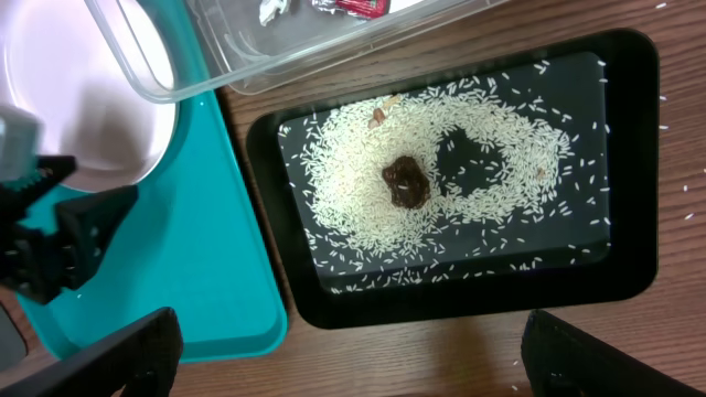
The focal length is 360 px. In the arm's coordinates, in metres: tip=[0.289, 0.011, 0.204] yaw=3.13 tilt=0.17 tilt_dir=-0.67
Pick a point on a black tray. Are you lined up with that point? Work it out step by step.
Black tray: pixel (616, 271)
Where the gripper would land: (386, 160)
Gap right in the picture ≈ 0.187 m
Gap up in the picture ≈ -0.083 m
Picture right, in the arm's axes = (cos(yaw), sin(yaw)) = (cos(3.13), sin(3.13)) = (-1.000, 0.012)
Picture up, in the arm's axes = (-sin(yaw), cos(yaw)) = (-0.012, -1.000)
Move = gap right × picture right + gap up × picture up = 0.187 × (-1.000, 0.012) + (-0.083) × (-0.012, -1.000) = (-0.186, 0.085) m
Target = tip + move = (0.289, 0.011) + (-0.186, 0.085) = (0.103, 0.096) m
Length of the move = √((-0.186)² + 0.085²) = 0.205 m
Lined up (within 0.02 m)? 0.205 ≥ 0.02, so no
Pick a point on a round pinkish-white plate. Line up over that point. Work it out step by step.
Round pinkish-white plate: pixel (62, 77)
Where the gripper would land: (386, 160)
Gap right in the picture ≈ -0.284 m
Gap up in the picture ≈ 0.062 m
Picture right, in the arm's axes = (cos(yaw), sin(yaw)) = (cos(3.13), sin(3.13)) = (-1.000, 0.012)
Picture up, in the arm's axes = (-sin(yaw), cos(yaw)) = (-0.012, -1.000)
Move = gap right × picture right + gap up × picture up = -0.284 × (-1.000, 0.012) + 0.062 × (-0.012, -1.000) = (0.283, -0.065) m
Target = tip + move = (0.289, 0.011) + (0.283, -0.065) = (0.572, -0.054) m
Length of the move = √(0.283² + (-0.065)²) = 0.290 m
Lined up already (within 0.02 m)? 0.290 ≥ 0.02, so no
